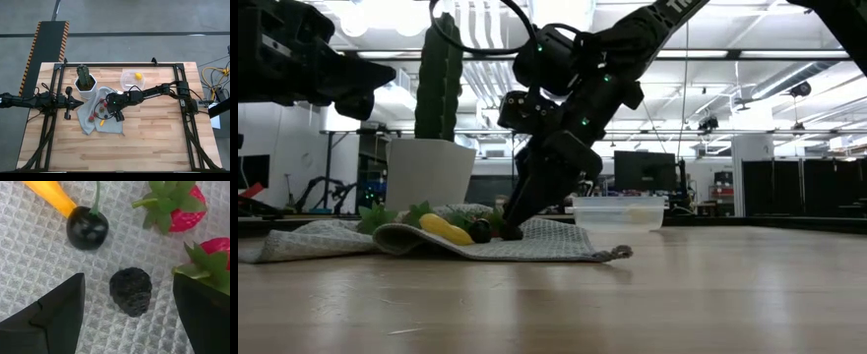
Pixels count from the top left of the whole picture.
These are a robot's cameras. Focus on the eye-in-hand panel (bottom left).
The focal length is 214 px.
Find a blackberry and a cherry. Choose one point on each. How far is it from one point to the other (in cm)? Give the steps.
Blackberry: pixel (130, 291), depth ~ 11.0 cm
Cherry: pixel (87, 228), depth ~ 11.6 cm
Offset across the image ~ 4.0 cm
Depth offset = 11.6 - 11.0 = 0.6 cm
Distance = sqrt(offset across the image**2 + depth offset**2) = sqrt(4.0**2 + 0.6**2) = 4.0 cm
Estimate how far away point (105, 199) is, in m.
0.135
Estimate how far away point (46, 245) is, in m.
0.127
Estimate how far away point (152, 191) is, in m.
0.138
